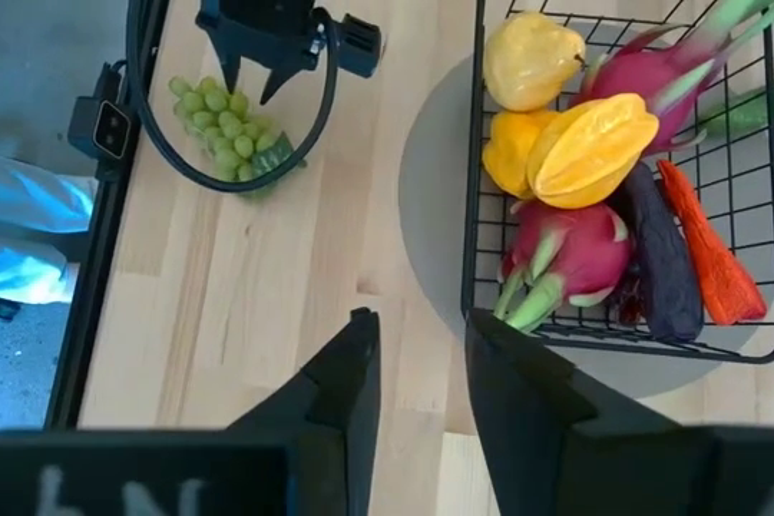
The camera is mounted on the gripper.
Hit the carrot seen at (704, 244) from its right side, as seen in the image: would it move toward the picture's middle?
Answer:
Yes
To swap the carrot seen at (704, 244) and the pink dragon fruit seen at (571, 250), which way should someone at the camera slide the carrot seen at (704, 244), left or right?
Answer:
Left
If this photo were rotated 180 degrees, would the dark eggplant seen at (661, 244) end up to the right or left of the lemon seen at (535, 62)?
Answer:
Left
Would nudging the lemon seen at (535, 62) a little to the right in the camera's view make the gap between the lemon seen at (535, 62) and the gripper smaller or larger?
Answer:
Larger
